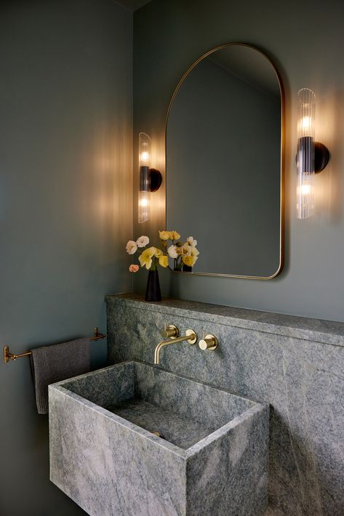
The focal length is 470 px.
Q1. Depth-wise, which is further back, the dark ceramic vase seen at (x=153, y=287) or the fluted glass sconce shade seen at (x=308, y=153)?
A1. dark ceramic vase

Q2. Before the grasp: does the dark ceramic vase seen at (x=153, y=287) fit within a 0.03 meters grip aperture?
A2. No.

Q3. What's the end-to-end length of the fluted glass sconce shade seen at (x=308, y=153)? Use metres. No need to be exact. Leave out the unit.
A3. 0.5

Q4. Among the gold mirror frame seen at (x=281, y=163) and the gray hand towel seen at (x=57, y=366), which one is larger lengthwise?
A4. gold mirror frame

